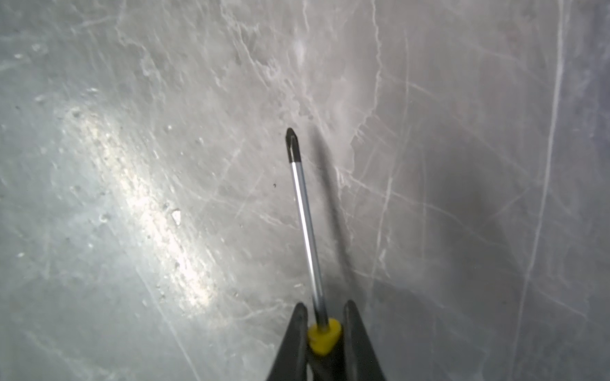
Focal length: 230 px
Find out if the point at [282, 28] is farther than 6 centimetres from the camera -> Yep.
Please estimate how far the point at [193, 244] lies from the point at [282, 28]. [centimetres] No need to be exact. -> Around 10 centimetres, point to point.
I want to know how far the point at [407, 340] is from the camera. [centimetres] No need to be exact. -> 12 centimetres from the camera.
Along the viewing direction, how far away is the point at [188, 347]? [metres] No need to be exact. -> About 0.11 metres.
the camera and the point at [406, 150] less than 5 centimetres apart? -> Nope.
